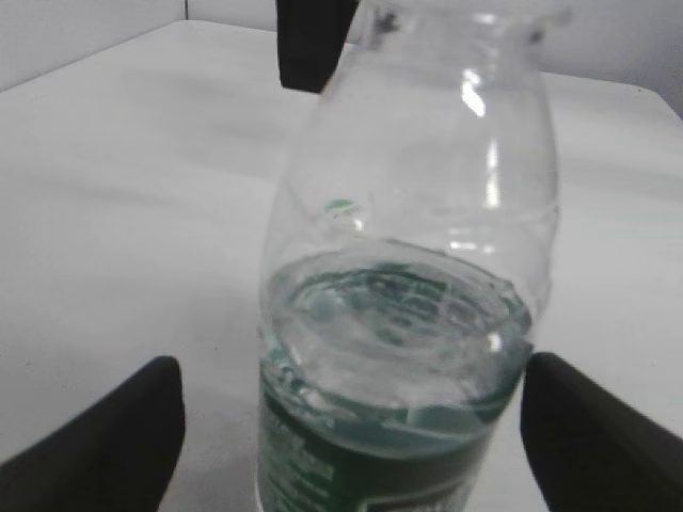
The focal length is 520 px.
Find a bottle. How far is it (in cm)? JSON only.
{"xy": [463, 203], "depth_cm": 32.7}
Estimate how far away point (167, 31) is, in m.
0.62
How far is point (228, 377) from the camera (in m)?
0.20
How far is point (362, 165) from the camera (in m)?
0.36
